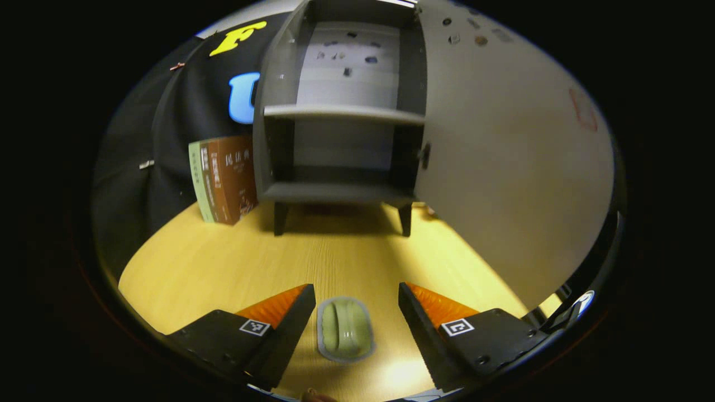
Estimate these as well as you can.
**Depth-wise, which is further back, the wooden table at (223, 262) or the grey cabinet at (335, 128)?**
The grey cabinet.

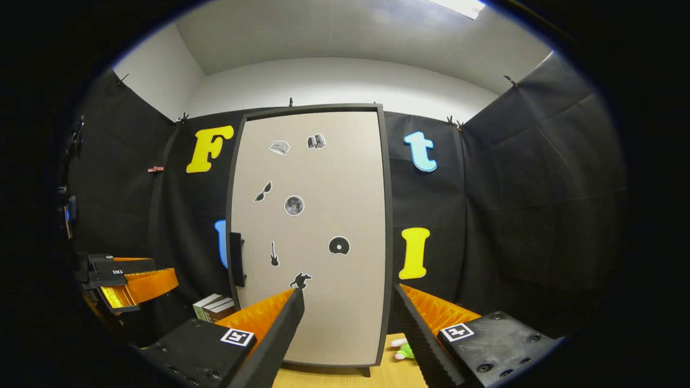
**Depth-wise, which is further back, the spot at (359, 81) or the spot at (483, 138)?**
The spot at (359, 81).

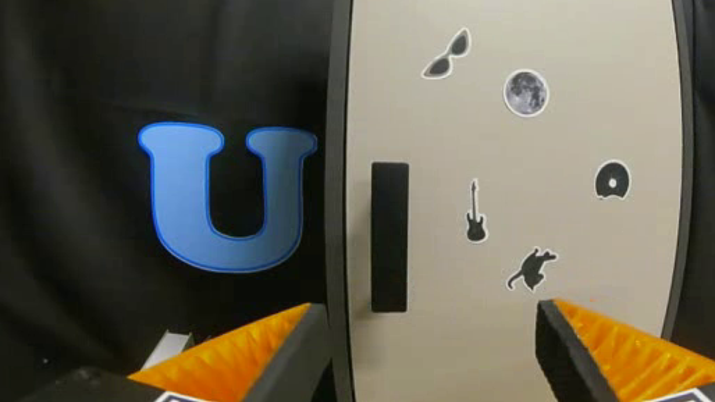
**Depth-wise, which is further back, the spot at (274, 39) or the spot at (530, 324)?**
The spot at (274, 39).

